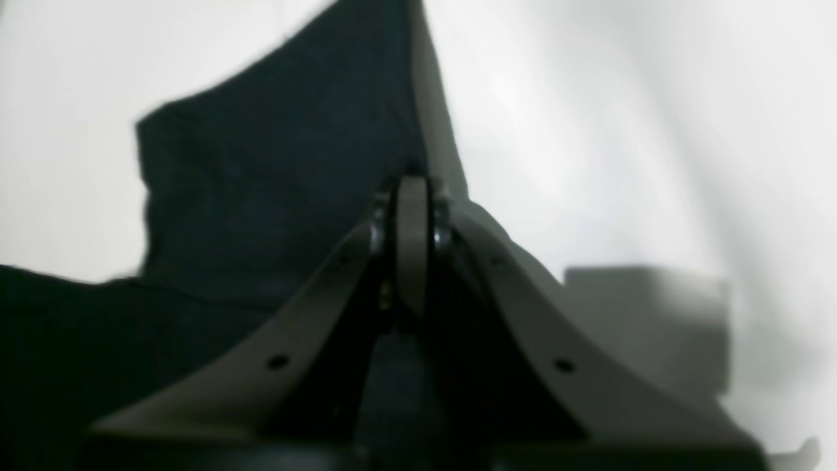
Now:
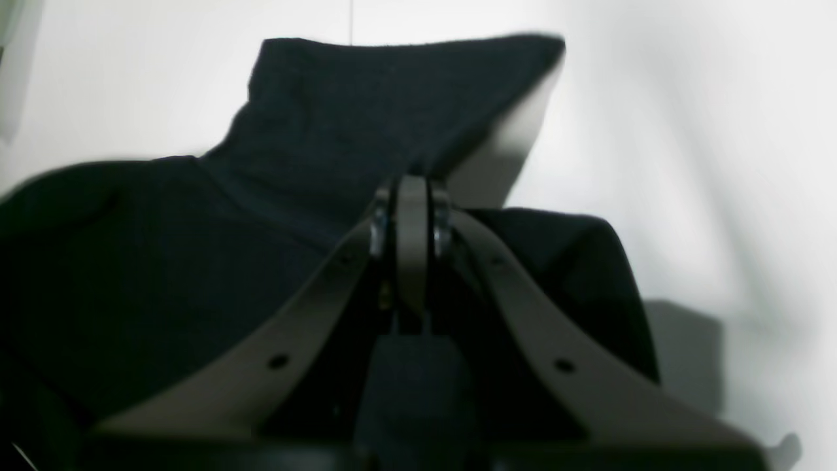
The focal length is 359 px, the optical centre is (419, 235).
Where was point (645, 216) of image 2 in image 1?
hidden
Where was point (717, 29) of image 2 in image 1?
[740, 191]
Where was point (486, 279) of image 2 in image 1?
on the gripper
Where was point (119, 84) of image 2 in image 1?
[36, 185]
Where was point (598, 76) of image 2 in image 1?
[591, 238]
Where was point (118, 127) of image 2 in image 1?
[35, 236]
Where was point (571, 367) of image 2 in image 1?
on the gripper
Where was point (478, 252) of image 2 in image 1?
on the gripper
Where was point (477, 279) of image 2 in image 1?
on the gripper
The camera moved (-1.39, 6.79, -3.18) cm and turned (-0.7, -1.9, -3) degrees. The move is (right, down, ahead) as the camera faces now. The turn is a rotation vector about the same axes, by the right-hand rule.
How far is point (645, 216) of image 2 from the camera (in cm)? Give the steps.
Same point in image 1: hidden, so can't triangulate
Depth ≈ 13.3 cm
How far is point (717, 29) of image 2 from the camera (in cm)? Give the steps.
Same point in image 1: (740, 191)
Lens distortion: small
Without the rotation = (740, 191) rotated by (0.7, 1.9, 3) degrees = (765, 203)
Shift in y = 203 - 29 = 174 px
Pixels from centre = 203 - 235 = -32 px
Depth = (focal length * move down - pixels from centre * move ahead) / shift = (359 * 6.79 - (-32) * (-3.18)) / 174 = (2437.61 - 101.76) / 174 = 2335.85 / 174 = 13.4 cm
